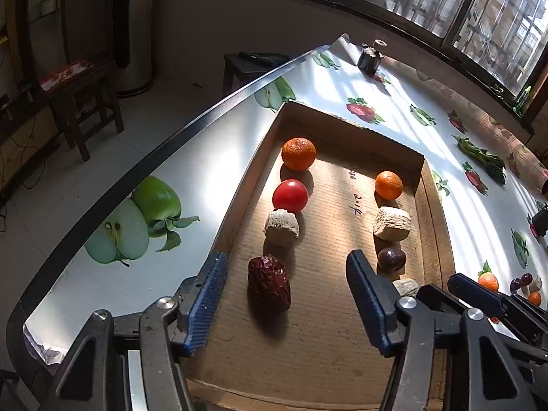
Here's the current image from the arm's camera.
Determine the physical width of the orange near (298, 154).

3.5 cm

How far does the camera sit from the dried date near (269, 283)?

15.7 cm

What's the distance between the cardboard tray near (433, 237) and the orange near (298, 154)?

17.2 cm

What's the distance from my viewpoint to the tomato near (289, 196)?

20.4 cm

